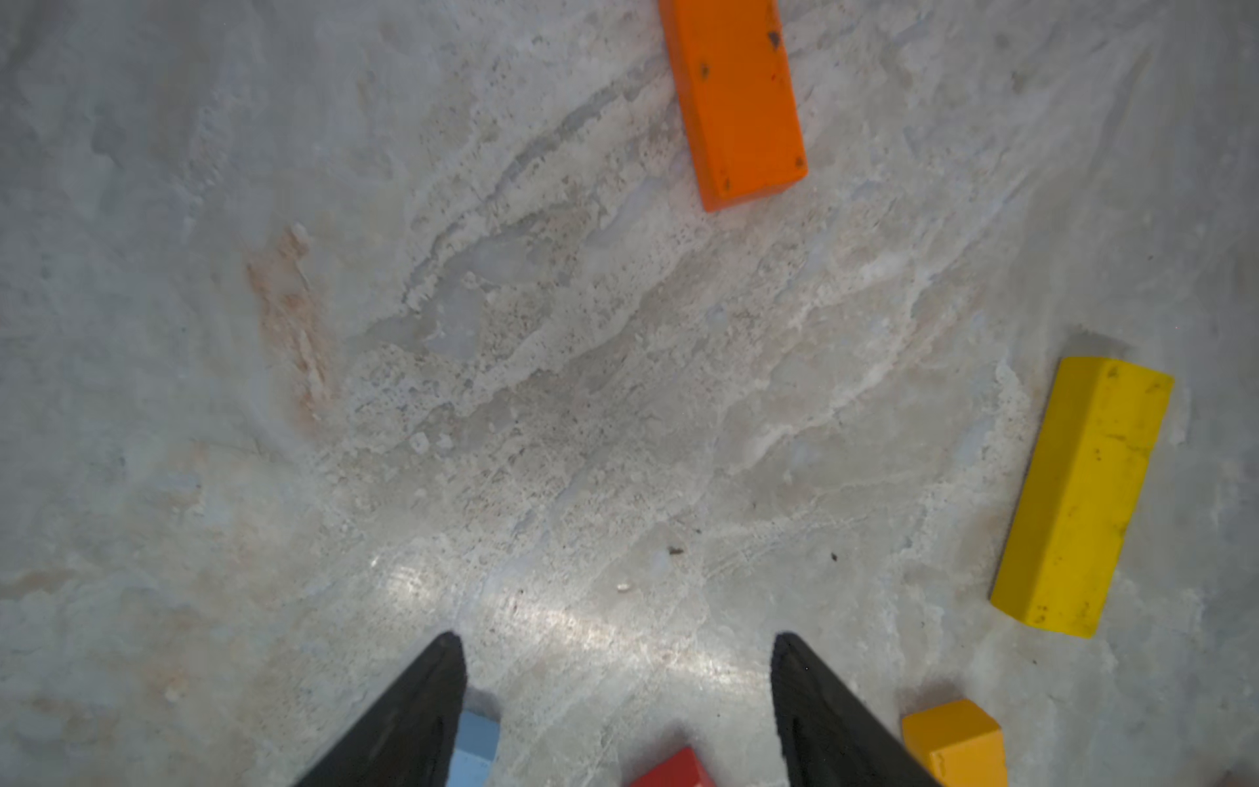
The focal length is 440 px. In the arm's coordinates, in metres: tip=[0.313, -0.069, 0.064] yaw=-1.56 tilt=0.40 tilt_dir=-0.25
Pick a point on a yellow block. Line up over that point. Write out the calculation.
Yellow block: at (1108, 400)
Going straight down, the gripper lands at: (603, 546)
Error right in the image ≈ 0.170 m
Error up in the image ≈ 0.046 m
Image right, in the arm's axes = (cos(yaw), sin(yaw)) = (cos(-1.56), sin(-1.56)) = (0.011, -1.000)
Image up, in the arm's axes = (-sin(yaw), cos(yaw)) = (1.000, 0.011)
Move = error right × image right + error up × image up = 0.170 × (0.011, -1.000) + 0.046 × (1.000, 0.011) = (0.048, -0.169) m
New position = tip + move = (0.313, -0.069) + (0.048, -0.169) = (0.361, -0.238) m
Length of the move = √(0.048² + (-0.169)²) = 0.176 m
Lined up already (within 0.02 m)? 0.176 ≥ 0.02, so no
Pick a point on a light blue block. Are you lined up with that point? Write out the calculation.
Light blue block: at (479, 730)
Going straight down, the gripper lands at: (603, 546)
Error right in the image ≈ -0.042 m
Error up in the image ≈ -0.055 m
Image right, in the arm's axes = (cos(yaw), sin(yaw)) = (cos(-1.56), sin(-1.56)) = (0.011, -1.000)
Image up, in the arm's axes = (-sin(yaw), cos(yaw)) = (1.000, 0.011)
Move = error right × image right + error up × image up = -0.042 × (0.011, -1.000) + (-0.055) × (1.000, 0.011) = (-0.055, 0.041) m
New position = tip + move = (0.313, -0.069) + (-0.055, 0.041) = (0.258, -0.028) m
Length of the move = √((-0.055)² + 0.041²) = 0.069 m
Lined up (within 0.02 m)? 0.069 ≥ 0.02, so no
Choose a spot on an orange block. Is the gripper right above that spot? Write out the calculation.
Orange block: at (723, 37)
Going straight down, the gripper lands at: (603, 546)
Error right in the image ≈ 0.033 m
Error up in the image ≈ 0.142 m
Image right, in the arm's axes = (cos(yaw), sin(yaw)) = (cos(-1.56), sin(-1.56)) = (0.011, -1.000)
Image up, in the arm's axes = (-sin(yaw), cos(yaw)) = (1.000, 0.011)
Move = error right × image right + error up × image up = 0.033 × (0.011, -1.000) + 0.142 × (1.000, 0.011) = (0.142, -0.031) m
New position = tip + move = (0.313, -0.069) + (0.142, -0.031) = (0.455, -0.100) m
Length of the move = √(0.142² + (-0.031)²) = 0.145 m
Lined up (within 0.02 m)? 0.145 ≥ 0.02, so no
